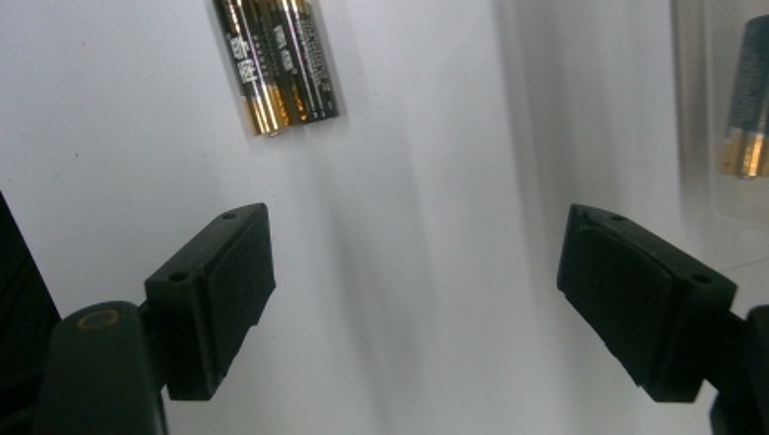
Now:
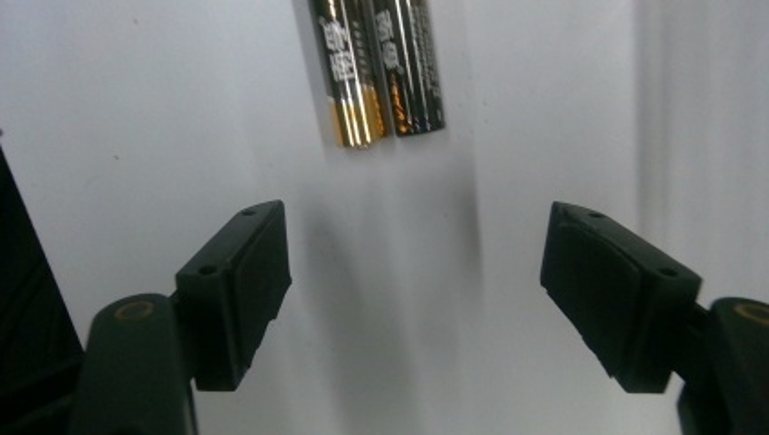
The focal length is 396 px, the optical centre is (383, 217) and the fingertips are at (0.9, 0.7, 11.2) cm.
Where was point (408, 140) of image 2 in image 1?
[313, 126]
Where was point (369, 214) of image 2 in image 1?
[292, 195]
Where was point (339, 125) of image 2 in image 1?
[252, 117]
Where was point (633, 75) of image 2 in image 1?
[500, 64]
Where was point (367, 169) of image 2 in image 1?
[284, 152]
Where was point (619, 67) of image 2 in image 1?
[487, 59]
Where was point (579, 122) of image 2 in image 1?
[458, 106]
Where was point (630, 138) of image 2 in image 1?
[503, 118]
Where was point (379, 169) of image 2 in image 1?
[295, 152]
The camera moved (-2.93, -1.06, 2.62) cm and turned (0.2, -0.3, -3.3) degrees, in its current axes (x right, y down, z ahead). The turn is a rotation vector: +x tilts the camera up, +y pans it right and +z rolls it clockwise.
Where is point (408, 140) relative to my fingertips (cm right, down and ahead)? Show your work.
Match in image 1: (313, 126)
Lens distortion: small
Without the rotation = (313, 126) rotated by (-0.2, 0.3, 3.3) degrees = (320, 124)
Disparity in x = 320 − 408 = -88 px
Pixels from centre = 320 − 383 = -63 px
Depth = (focal length × move right − pixels from centre × move ahead) ÷ disparity = (396 × (-2.93) − (-63) × 2.62) ÷ (-88) = (-1160.28 − (-165.06)) ÷ (-88) = -995.22 ÷ (-88) = 11.3 cm
Right of the camera = (x − centre x) × depth ÷ focal length = (408 − 383) × 11.3 ÷ 396 = 0.7 cm
Down from the camera = (y − centre y) × depth ÷ focal length = (140 − 217) × 11.3 ÷ 396 = -2.2 cm
From the fingertips = (right, down, depth) − fingertips = (0.7, -2.2, 11.3) − (0.9, 0.7, 11.2) = (-0.2, -2.9, 0.1) cm
Would closing now pinch that exact spot? no
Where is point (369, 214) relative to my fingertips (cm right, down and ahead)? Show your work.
Match in image 1: (292, 195)
Lens distortion: small
Without the rotation = (292, 195) rotated by (-0.2, 0.3, 3.3) degrees = (296, 191)
Disparity in x = 296 − 369 = -73 px
Pixels from centre = 296 − 383 = -87 px
Depth = (focal length × move right − pixels from centre × move ahead) ÷ disparity = (396 × (-2.93) − (-87) × 2.62) ÷ (-73) = (-1160.28 − (-227.94)) ÷ (-73) = -932.34 ÷ (-73) = 12.8 cm
Right of the camera = (x − centre x) × depth ÷ focal length = (369 − 383) × 12.8 ÷ 396 = -0.5 cm
Down from the camera = (y − centre y) × depth ÷ focal length = (214 − 217) × 12.8 ÷ 396 = -0.1 cm
From the fingertips = (right, down, depth) − fingertips = (-0.5, -0.1, 12.8) − (0.9, 0.7, 11.2) = (-1.4, -0.8, 1.6) cm
Would closing now pinch that exact spot? no
